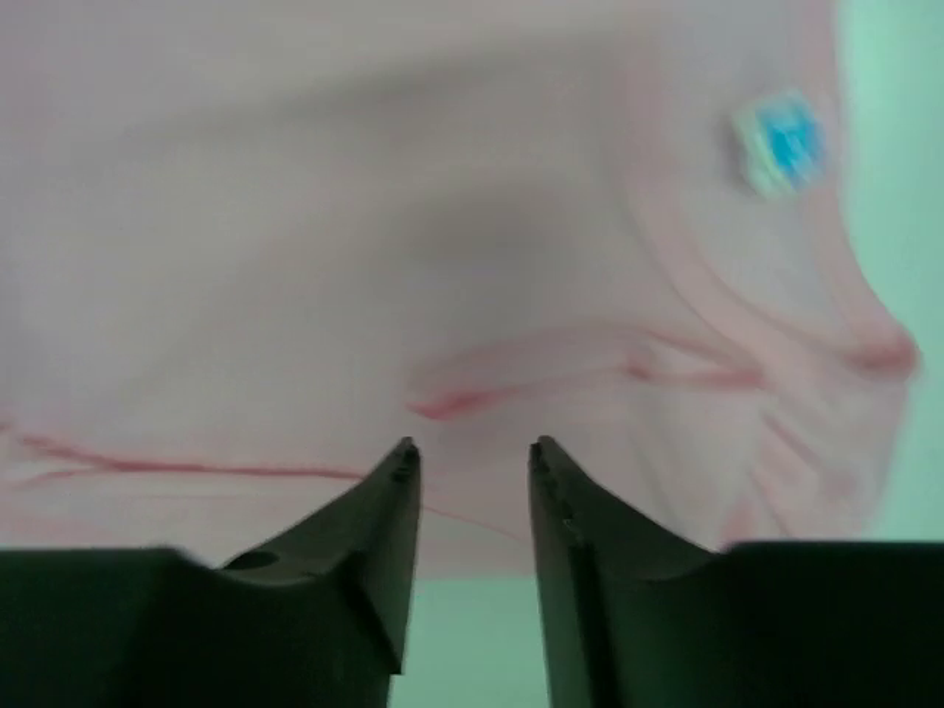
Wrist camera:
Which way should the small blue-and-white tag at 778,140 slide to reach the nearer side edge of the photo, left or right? right
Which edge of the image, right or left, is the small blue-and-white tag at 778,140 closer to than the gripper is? right
